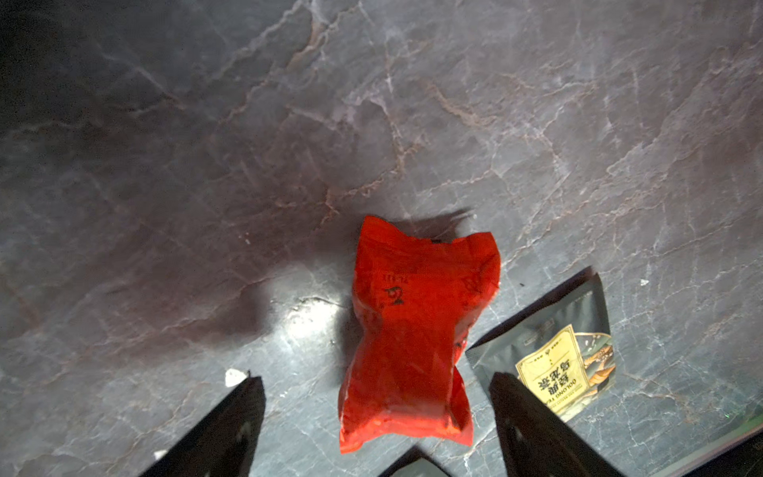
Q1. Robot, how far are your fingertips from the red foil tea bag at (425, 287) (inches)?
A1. 1.5

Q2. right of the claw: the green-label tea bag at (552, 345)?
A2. yep

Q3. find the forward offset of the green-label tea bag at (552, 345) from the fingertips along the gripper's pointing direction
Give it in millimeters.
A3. 43

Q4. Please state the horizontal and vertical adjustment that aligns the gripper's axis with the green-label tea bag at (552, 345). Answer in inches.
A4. right: 3.7 and down: 1.1

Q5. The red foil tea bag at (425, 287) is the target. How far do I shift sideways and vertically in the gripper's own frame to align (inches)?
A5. right: 0.6 and up: 1.4

